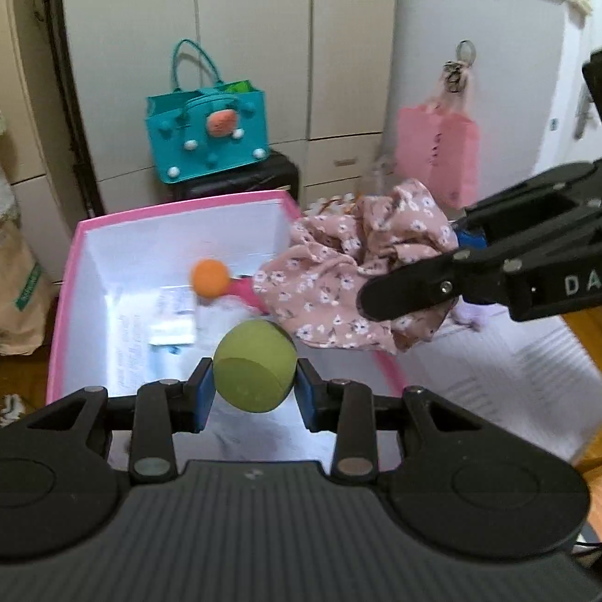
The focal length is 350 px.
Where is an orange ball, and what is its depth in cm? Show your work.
Position in the image: (210, 274)
Opposite edges: (191, 279), (230, 279)
Size in the image = 230 - 191 = 39 px
Actual size: about 3.8 cm
Depth = focal length * actual size / size in the image = 350 * 3.8 / 39 = 34.1 cm
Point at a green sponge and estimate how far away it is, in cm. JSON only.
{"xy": [256, 356], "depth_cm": 13.8}
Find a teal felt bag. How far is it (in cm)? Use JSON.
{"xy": [205, 130], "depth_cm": 76.2}
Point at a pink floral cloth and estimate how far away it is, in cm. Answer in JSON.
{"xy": [310, 287], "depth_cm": 15.4}
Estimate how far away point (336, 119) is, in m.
1.078
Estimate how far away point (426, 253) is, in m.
0.126
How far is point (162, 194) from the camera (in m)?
1.028
